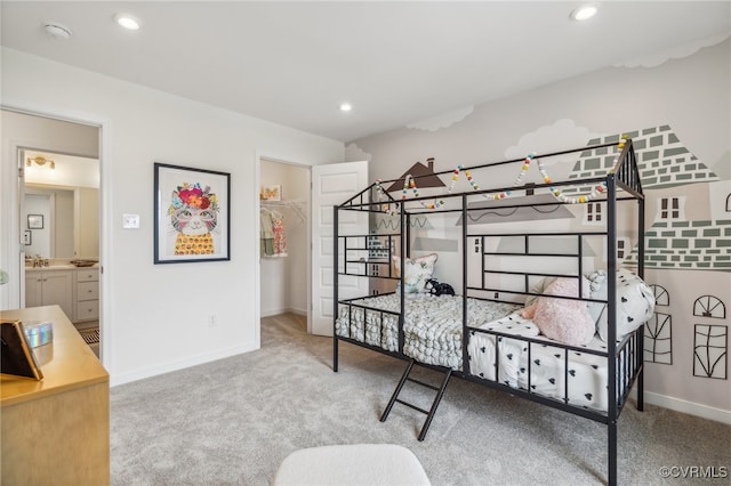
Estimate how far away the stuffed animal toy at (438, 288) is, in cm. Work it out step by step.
Edge pixels: (425, 284), (455, 294)
Real size ≈ 30.9 cm
Size in the image = √((455 − 425)² + (294 − 284)²) = 32 px
Focal length ≈ 340 px
Distance from the camera = focal length × real size / size in the image = 340 × 30.9 / 32 = 328.3 cm
